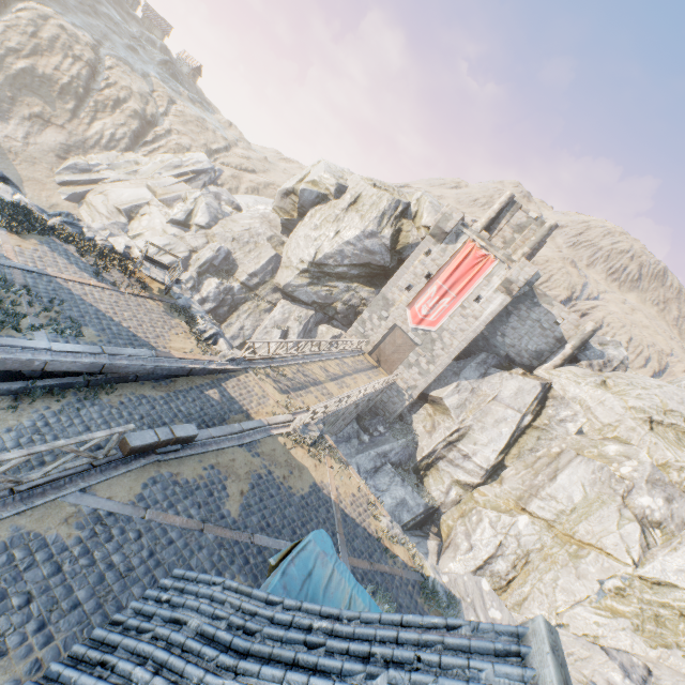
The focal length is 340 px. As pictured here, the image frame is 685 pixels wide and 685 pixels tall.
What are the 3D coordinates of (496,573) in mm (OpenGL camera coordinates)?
(8766, -13164, -19547)

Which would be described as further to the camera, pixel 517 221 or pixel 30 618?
pixel 517 221

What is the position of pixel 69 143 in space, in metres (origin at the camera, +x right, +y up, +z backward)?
(-31.26, 22.70, -39.16)

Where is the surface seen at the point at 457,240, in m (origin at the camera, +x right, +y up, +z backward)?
(9.95, 8.84, -29.61)

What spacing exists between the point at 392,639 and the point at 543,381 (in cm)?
3001

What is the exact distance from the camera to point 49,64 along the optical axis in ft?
135

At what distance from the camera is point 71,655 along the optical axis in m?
3.06

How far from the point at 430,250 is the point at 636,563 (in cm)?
2434

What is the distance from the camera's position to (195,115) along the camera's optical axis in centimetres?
6244

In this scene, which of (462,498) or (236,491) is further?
(462,498)

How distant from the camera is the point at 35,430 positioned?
29.9 ft

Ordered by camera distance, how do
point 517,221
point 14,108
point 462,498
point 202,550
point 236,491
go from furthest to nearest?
1. point 14,108
2. point 517,221
3. point 462,498
4. point 236,491
5. point 202,550

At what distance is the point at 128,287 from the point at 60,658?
13.0 meters

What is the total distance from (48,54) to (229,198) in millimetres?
27949

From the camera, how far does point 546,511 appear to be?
20844 millimetres

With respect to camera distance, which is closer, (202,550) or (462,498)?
(202,550)

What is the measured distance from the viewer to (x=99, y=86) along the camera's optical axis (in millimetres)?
46531

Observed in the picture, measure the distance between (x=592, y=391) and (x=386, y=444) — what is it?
53.8ft

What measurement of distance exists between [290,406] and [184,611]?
12421 mm

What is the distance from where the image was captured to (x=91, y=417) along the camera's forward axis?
10.2 metres

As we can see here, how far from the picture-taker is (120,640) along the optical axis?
10.2ft

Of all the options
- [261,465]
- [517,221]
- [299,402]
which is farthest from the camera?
[517,221]

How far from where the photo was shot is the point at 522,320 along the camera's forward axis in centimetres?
3050
